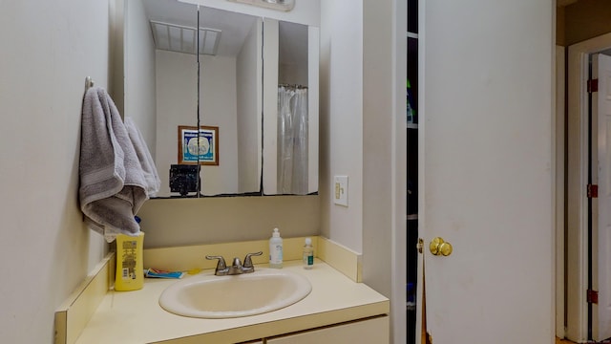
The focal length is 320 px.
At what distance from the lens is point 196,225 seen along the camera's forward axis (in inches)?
52.8

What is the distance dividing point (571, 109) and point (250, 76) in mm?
2298

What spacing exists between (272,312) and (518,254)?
0.95m

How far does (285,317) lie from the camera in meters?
0.90

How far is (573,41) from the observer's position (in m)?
2.28

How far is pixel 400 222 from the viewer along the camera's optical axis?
119cm

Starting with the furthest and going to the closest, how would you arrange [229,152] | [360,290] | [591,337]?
[591,337] → [229,152] → [360,290]

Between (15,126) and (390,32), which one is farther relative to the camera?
(390,32)

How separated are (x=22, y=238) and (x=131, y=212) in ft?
1.10

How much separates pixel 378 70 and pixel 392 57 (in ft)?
0.25

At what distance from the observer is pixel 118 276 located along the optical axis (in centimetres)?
110

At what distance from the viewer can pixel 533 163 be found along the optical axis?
1.18 meters

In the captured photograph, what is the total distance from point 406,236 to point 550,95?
0.74 meters

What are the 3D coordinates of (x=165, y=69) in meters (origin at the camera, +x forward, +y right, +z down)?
(1.27, -0.56, -0.41)

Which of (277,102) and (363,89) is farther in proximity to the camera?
(277,102)

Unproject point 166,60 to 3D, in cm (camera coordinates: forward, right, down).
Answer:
(127, -56, -45)

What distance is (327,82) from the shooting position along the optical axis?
1.46 meters

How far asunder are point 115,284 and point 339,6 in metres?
1.39

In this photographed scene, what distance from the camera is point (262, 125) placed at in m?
1.39

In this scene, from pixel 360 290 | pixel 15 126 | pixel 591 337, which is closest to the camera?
pixel 15 126

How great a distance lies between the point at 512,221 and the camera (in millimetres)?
1190

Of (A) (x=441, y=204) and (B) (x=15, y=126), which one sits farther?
(A) (x=441, y=204)

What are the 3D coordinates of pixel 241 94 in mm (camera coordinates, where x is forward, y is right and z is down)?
(1366, -278, -336)
